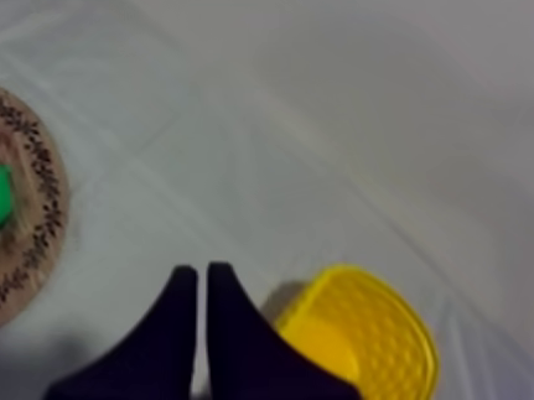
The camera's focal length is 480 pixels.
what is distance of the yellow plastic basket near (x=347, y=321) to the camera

501 mm

